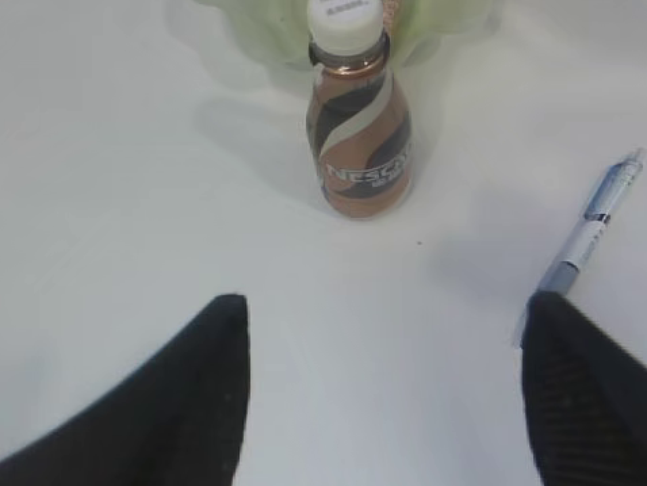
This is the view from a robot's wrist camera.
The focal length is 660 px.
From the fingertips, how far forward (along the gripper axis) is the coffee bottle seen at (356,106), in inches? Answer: About 7.9 inches.
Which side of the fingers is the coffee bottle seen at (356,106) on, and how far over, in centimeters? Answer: Left 1.2 centimeters.
